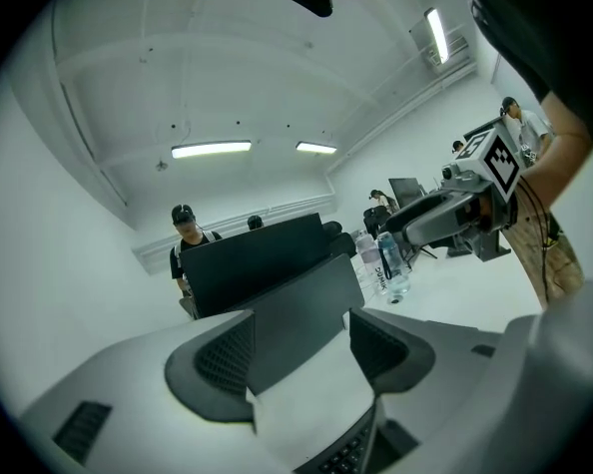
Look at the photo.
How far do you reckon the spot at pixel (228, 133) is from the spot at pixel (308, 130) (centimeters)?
180 centimeters
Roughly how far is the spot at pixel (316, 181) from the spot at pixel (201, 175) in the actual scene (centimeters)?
325 centimeters
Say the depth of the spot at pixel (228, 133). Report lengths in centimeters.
228 centimeters
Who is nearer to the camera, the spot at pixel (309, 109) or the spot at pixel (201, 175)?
the spot at pixel (309, 109)
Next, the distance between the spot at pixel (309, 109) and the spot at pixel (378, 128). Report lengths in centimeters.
161 centimeters
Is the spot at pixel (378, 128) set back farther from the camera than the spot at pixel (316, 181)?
no
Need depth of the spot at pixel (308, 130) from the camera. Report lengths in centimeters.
303 centimeters
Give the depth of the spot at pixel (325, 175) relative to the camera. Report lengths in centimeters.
466 centimeters
